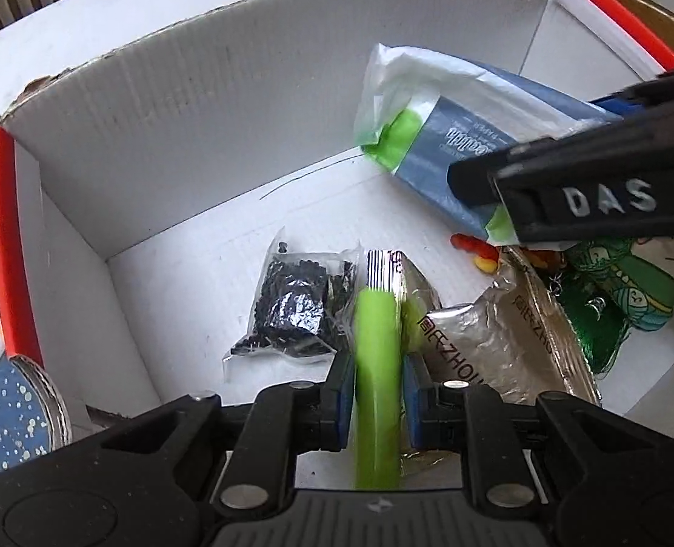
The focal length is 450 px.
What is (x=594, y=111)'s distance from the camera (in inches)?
5.44

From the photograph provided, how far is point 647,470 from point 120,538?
0.081m

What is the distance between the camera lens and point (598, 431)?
0.254ft

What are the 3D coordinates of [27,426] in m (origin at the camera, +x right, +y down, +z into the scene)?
(-0.160, 0.079, 0.183)

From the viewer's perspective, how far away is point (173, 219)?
0.732 feet

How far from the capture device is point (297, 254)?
202 mm

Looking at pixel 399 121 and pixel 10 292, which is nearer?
pixel 10 292

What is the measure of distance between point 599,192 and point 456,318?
89mm

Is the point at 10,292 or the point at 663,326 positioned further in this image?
the point at 663,326

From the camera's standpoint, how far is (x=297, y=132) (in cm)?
21.8

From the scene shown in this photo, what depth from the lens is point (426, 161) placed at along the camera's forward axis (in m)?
0.174

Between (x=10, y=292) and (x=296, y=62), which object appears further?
(x=296, y=62)

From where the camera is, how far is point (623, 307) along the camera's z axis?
196 mm

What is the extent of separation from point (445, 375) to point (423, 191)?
74 mm

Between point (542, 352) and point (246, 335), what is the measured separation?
12.0 cm

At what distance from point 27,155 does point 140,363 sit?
0.103 meters

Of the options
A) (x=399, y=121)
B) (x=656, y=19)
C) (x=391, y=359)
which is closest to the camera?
(x=391, y=359)

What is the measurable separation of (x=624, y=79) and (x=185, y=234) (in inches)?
9.56

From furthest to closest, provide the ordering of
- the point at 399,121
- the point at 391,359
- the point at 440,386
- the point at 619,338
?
the point at 619,338
the point at 399,121
the point at 391,359
the point at 440,386

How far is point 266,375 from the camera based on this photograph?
0.198 metres

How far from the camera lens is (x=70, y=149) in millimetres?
153

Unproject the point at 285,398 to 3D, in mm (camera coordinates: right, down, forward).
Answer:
(-11, 27, 97)

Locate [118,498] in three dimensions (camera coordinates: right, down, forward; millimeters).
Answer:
(-34, 35, 58)
